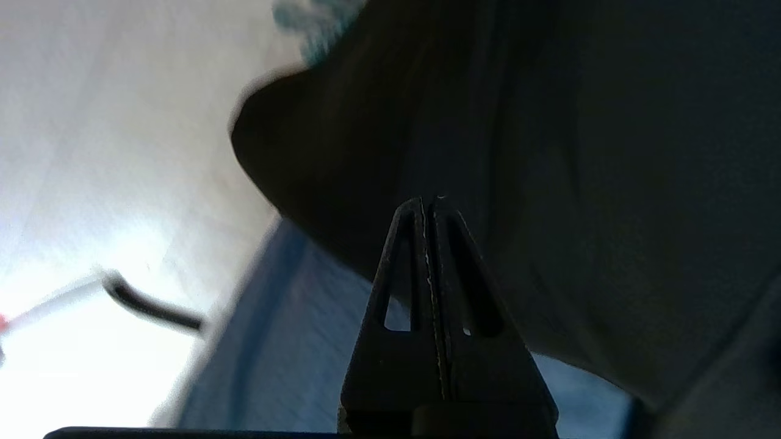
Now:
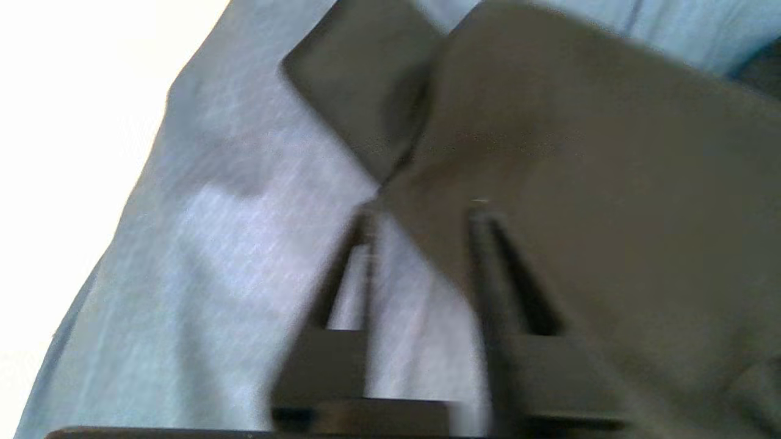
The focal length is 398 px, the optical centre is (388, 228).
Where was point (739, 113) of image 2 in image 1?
out of view
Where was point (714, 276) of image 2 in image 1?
out of view
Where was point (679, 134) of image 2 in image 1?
out of view
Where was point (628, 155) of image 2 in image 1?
out of view
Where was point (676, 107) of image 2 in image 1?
out of view
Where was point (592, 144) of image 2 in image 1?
out of view
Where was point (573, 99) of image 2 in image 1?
out of view
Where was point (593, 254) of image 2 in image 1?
out of view
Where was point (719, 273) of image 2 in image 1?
out of view
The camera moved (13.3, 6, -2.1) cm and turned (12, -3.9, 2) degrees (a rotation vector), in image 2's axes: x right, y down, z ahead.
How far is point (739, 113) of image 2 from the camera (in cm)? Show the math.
Match in image 1: out of view, so can't triangulate
Depth ~ 20.3 cm
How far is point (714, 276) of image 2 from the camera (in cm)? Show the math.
Match in image 1: out of view, so can't triangulate
Depth ~ 21.1 cm
